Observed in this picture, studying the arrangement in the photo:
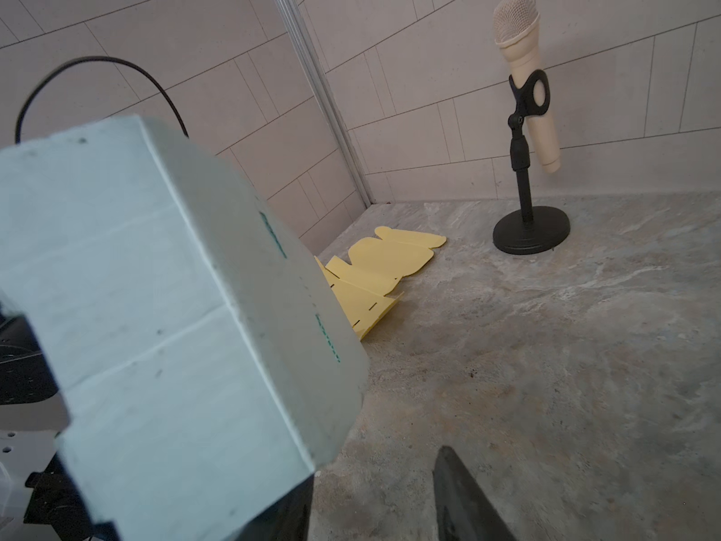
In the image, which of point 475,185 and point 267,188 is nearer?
point 475,185

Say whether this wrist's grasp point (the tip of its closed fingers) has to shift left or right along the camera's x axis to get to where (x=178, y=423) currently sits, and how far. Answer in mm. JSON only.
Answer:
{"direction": "left", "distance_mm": 40}

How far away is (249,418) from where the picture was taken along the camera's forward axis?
2.65 inches

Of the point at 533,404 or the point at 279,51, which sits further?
the point at 279,51

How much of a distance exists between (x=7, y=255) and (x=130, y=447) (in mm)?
47

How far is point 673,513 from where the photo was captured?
0.685 ft

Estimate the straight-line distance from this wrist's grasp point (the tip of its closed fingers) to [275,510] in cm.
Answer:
3.3

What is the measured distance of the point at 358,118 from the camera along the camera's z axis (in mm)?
825

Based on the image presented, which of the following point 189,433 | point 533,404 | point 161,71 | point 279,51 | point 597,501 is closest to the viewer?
point 189,433

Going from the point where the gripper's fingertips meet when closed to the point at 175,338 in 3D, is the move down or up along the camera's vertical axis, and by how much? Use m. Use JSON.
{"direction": "up", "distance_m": 0.042}

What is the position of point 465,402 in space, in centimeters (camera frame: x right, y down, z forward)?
(12.2, 14.5, 34.0)

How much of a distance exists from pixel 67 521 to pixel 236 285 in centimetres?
41.6

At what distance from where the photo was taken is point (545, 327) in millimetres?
370

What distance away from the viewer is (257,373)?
0.071 metres

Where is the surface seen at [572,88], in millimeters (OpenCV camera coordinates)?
(335, -266, 489)

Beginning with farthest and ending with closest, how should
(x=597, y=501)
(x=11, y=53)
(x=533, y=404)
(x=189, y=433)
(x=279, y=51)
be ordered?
(x=279, y=51) > (x=11, y=53) > (x=533, y=404) > (x=597, y=501) > (x=189, y=433)

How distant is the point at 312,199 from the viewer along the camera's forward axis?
867 mm

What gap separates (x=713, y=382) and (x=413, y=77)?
2.129ft

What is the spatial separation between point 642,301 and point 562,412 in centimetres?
16.8

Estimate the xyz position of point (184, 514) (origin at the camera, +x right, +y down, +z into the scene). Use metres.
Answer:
(-0.036, 0.046, 0.060)

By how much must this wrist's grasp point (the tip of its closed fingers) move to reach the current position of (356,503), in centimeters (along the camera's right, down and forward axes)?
(-0.5, 17.4, 21.6)

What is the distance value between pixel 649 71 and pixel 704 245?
0.767 ft

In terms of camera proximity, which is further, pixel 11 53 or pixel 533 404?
pixel 11 53

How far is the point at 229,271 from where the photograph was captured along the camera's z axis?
7.9 centimetres

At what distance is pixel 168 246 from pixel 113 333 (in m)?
0.021

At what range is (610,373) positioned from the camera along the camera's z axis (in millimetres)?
299

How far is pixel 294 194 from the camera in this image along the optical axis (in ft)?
2.740
